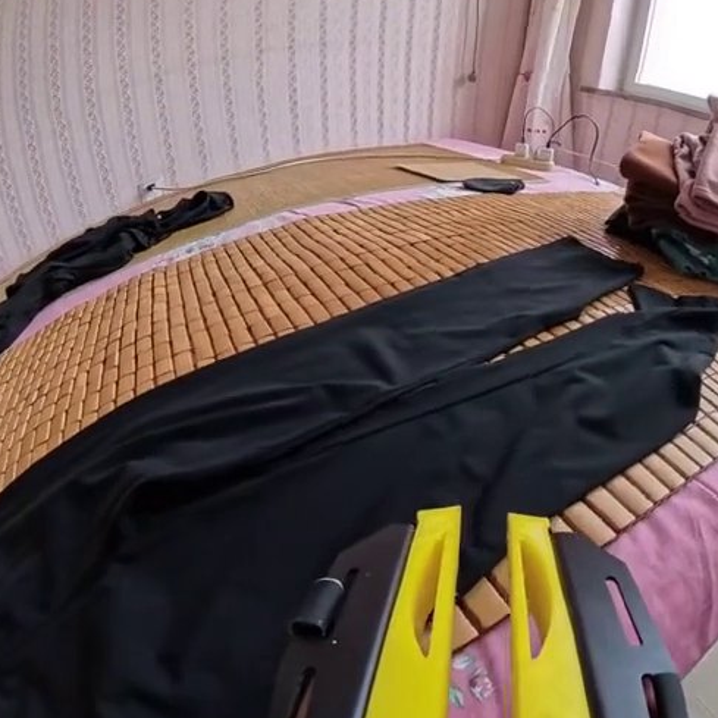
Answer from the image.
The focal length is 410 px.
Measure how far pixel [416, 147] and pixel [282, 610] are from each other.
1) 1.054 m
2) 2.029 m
2)

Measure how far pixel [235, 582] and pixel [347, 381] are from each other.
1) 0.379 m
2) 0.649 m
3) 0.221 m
3)

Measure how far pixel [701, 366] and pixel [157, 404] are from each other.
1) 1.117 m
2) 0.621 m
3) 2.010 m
2)

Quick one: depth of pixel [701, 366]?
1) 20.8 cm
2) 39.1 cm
2)

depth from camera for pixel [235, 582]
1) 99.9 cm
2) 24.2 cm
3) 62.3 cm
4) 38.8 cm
2)

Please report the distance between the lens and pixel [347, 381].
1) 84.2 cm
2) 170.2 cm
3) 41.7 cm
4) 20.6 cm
3)

